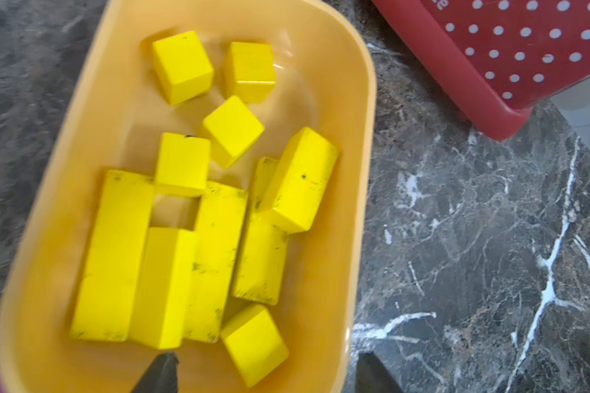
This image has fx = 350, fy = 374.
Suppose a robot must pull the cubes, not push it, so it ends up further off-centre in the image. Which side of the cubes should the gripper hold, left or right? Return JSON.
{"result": "left"}

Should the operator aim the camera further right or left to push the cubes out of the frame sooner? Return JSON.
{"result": "right"}

